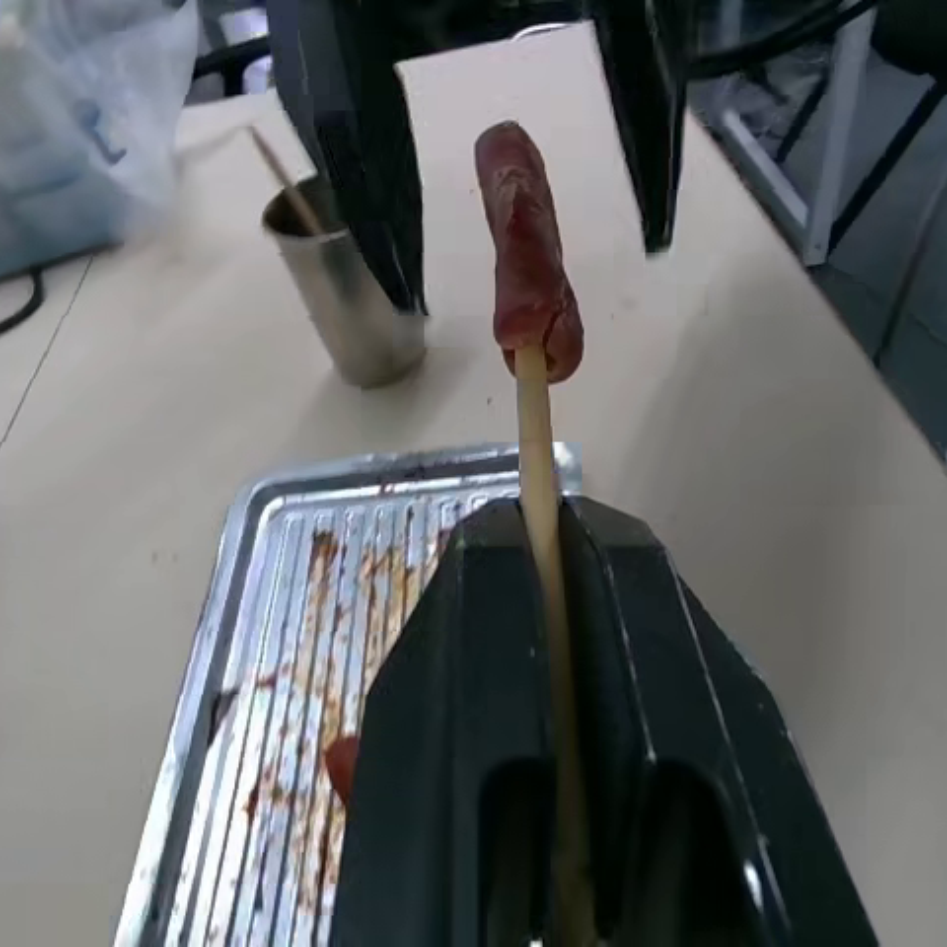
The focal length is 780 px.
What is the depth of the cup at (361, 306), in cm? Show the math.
Real span ≈ 9.6 cm
Edges: (298, 184), (398, 377)
Span in pixels = √((398 − 298)² + (377 − 184)²) = 217 px
Distance = focal length × real span / span in pixels = 780 × 9.6 / 217 = 34.5 cm
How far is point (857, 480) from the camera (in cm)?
28.3
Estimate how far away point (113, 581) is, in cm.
31.1
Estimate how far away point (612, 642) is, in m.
0.07
